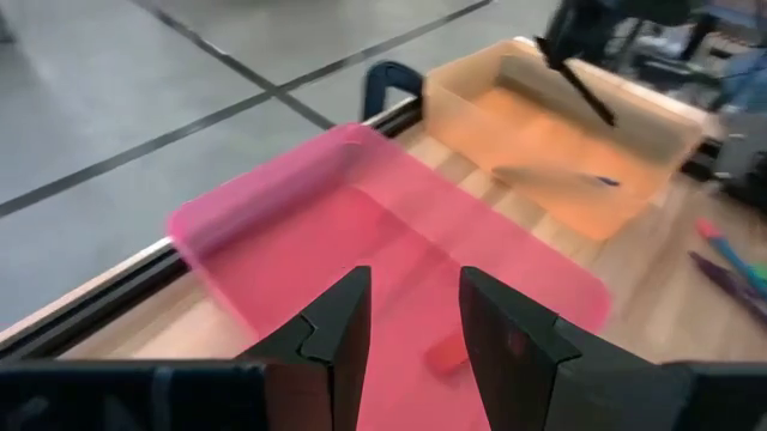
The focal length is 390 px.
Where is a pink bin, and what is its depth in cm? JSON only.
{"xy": [342, 207], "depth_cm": 36.7}
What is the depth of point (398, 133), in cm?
45.1
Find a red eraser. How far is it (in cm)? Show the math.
Position in the image: (446, 354)
Endpoints: (439, 341), (457, 369)
Apparent size = √((457 − 439)² + (369 − 341)²) = 33 px
Physical size ≈ 2.3 cm
Distance = focal length × physical size ÷ apparent size = 390 × 2.3 ÷ 33 = 27.2 cm
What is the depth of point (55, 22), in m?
2.432
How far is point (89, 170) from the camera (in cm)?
162.0
